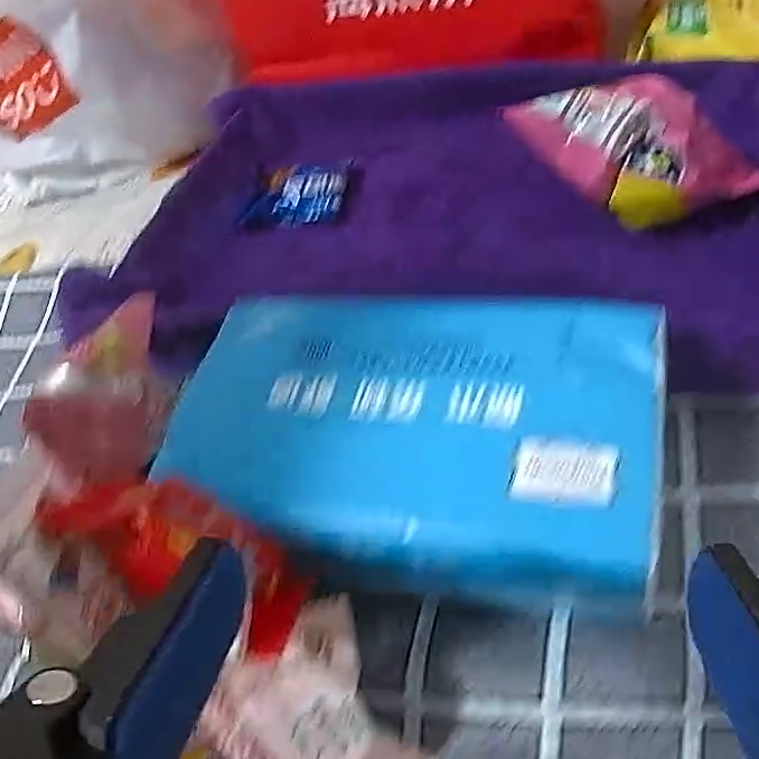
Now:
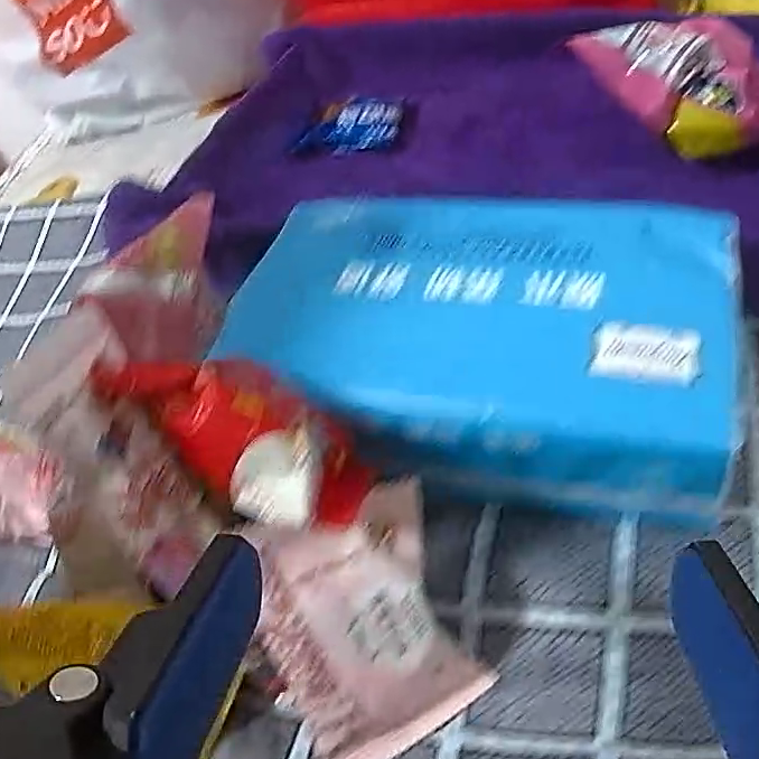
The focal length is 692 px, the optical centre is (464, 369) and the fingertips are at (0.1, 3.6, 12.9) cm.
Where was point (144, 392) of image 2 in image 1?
[89, 529]
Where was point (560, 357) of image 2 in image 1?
[480, 478]
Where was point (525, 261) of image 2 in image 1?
[449, 373]
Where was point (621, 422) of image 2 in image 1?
[540, 544]
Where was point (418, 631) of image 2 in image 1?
[356, 733]
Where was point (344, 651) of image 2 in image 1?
[289, 754]
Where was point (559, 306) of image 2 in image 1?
[480, 423]
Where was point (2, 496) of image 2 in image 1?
out of view
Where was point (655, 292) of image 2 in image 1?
[575, 405]
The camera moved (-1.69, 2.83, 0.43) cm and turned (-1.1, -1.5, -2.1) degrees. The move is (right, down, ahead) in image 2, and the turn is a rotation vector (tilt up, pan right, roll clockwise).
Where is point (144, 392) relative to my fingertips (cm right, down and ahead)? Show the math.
In image 1: (89, 529)
Lens distortion: too large to triangulate
Depth by eye ≈ 15.1 cm
Right of the camera ≈ -7.6 cm
Down from the camera ≈ 0.5 cm
From the fingertips = (right, down, depth) − fingertips = (-7.6, 0.5, 15.1) − (0.1, 3.6, 12.9) = (-7.7, -3.1, 2.2) cm
Between the fingers? no
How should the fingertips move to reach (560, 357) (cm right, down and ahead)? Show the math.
In image 1: (480, 478)
Lens distortion: small
Without the rotation = (480, 478) rotated by (1.1, 1.5, 2.1) degrees = (494, 465)
Parallax in y = 465 − 357 = 108 px
Pixels from centre = 465 − 369 = 96 px
Depth = (focal length × move down − pixels from centre × move ahead) / parallax = (692 × 2.83 − 96 × 0.43) / 108 = (1958.36 − 41.28) / 108 = 1917.08 / 108 = 17.8 cm
Right of the camera = (x − centre x) × depth / focal length = (560 − 464) × 17.8 / 692 = 2.5 cm
Down from the camera = (y − centre y) × depth / focal length = (357 − 369) × 17.8 / 692 = -0.3 cm
From the fingertips = (right, down, depth) − fingertips = (2.5, -0.3, 17.8) − (0.1, 3.6, 12.9) = (2.4, -3.9, 4.9) cm
Between the fingers? no
